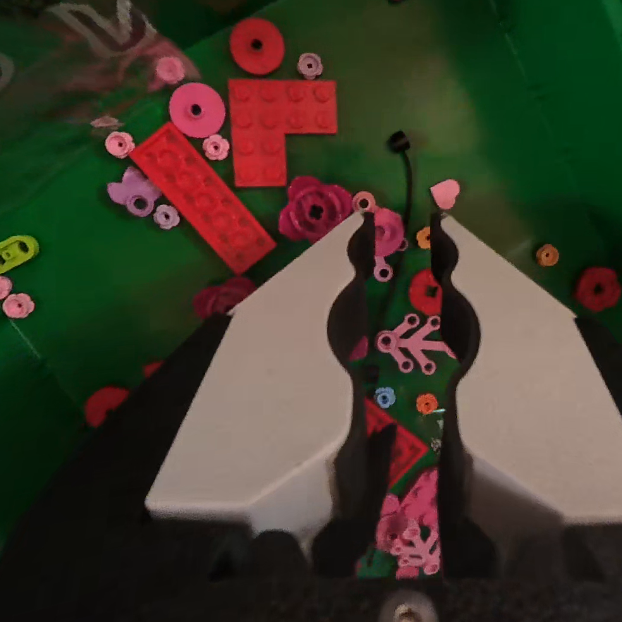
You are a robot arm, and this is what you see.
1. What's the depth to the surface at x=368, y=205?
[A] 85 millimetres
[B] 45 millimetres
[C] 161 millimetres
C
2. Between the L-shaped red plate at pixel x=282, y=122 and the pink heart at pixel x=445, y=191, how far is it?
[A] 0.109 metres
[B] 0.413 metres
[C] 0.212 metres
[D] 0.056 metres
D
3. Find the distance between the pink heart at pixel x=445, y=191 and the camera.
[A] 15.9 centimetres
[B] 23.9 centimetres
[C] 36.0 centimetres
A
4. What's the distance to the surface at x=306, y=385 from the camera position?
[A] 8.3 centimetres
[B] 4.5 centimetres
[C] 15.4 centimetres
A
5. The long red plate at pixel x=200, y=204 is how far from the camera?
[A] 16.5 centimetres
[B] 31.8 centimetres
A
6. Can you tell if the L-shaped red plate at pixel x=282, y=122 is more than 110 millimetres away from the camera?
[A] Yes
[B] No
A
